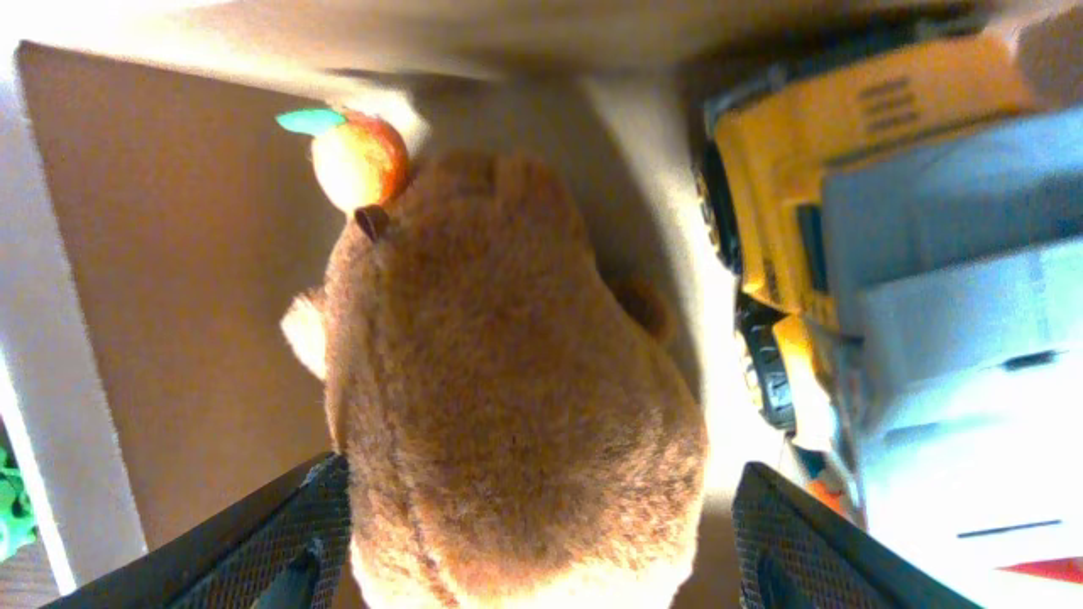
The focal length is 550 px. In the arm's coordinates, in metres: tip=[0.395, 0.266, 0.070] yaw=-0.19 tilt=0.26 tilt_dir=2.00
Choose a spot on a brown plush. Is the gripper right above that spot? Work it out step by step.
Brown plush: at (516, 416)
Going straight down, the gripper lands at: (535, 503)
Offset right in the picture ≈ -0.003 m
Offset up in the picture ≈ 0.016 m
Picture right, in the arm's axes = (cos(yaw), sin(yaw)) = (cos(-0.19), sin(-0.19)) = (0.982, -0.189)
Picture up, in the arm's axes = (-sin(yaw), cos(yaw)) = (0.189, 0.982)
Move = offset right × picture right + offset up × picture up = -0.003 × (0.982, -0.189) + 0.016 × (0.189, 0.982) = (0.000, 0.016) m
Target = tip + move = (0.395, 0.266) + (0.000, 0.016) = (0.395, 0.282) m
Length of the move = √(0.000² + 0.016²) = 0.016 m
Lined up (within 0.02 m)? 0.016 < 0.02, so yes
